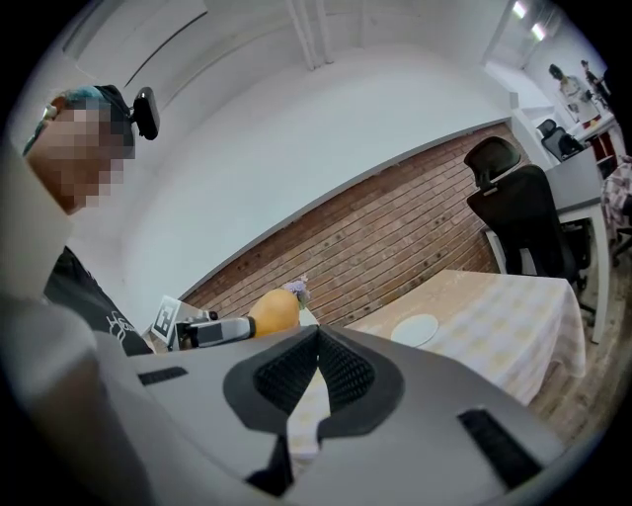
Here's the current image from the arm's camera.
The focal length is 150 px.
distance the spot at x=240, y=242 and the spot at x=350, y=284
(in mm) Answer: 745 mm
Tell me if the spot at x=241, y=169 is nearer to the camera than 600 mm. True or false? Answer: false
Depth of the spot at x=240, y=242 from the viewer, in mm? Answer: 903 mm
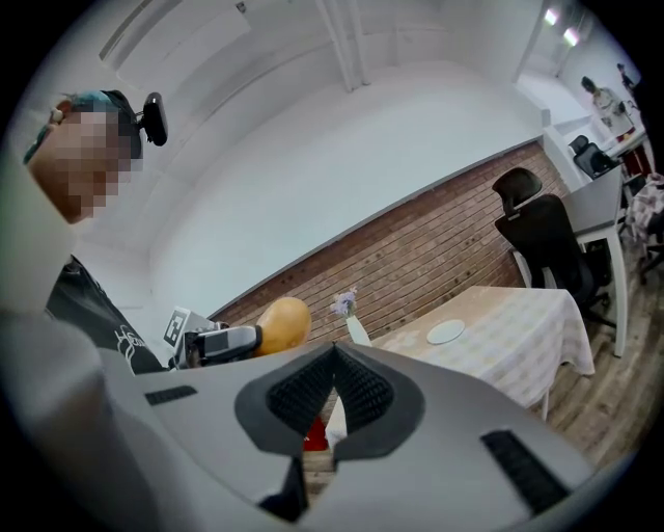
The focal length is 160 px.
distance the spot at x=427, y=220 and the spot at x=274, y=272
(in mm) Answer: 1168 mm
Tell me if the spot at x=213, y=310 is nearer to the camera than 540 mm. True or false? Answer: false
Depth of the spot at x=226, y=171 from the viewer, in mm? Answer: 1367 mm
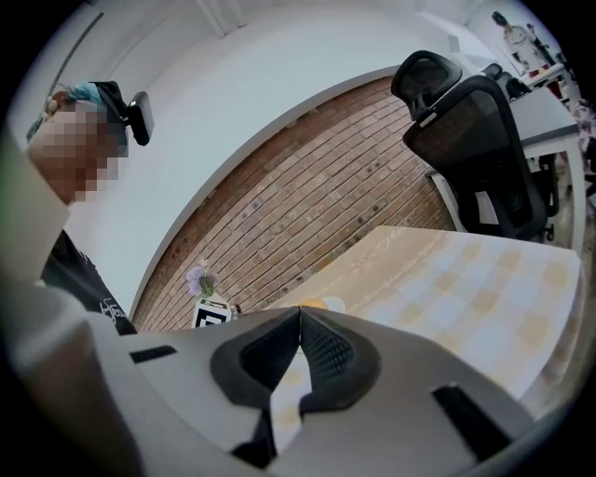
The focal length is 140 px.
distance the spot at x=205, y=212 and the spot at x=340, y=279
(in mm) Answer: 847 mm
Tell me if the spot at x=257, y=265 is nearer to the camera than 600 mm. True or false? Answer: false
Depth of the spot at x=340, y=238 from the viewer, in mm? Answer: 730 mm
